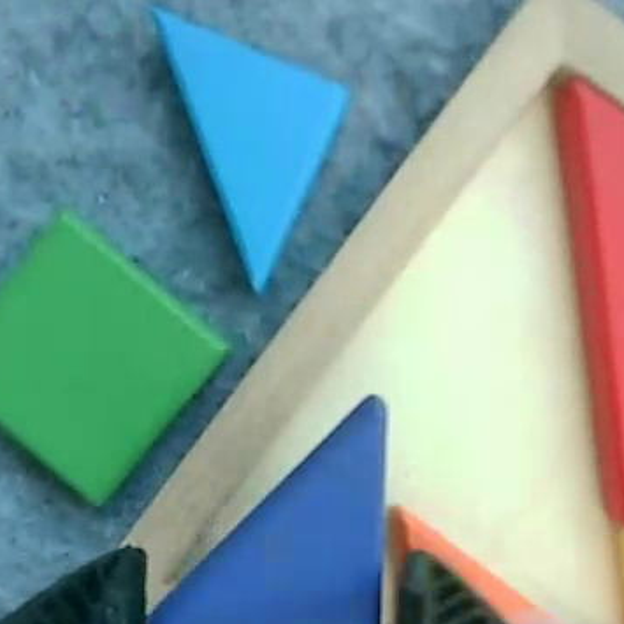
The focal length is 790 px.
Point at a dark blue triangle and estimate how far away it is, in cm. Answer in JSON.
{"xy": [273, 623], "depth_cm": 11.8}
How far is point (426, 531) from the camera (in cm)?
12.5
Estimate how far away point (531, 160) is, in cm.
12.6
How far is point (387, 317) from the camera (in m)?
0.129
